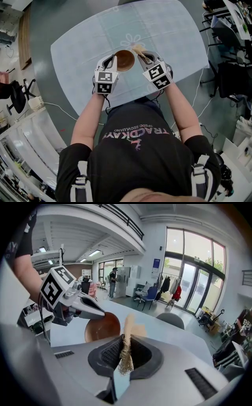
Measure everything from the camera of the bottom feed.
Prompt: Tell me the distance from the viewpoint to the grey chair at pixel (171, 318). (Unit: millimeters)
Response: 460 millimeters

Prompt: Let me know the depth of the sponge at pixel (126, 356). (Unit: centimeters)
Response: 8.0 centimeters

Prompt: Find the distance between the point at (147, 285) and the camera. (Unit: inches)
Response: 104.2 inches

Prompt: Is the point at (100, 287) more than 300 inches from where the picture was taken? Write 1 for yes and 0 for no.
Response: 0

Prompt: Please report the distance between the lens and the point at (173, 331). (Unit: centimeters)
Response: 35.9 centimeters

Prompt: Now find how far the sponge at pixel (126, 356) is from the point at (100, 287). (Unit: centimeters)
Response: 530.5 centimeters

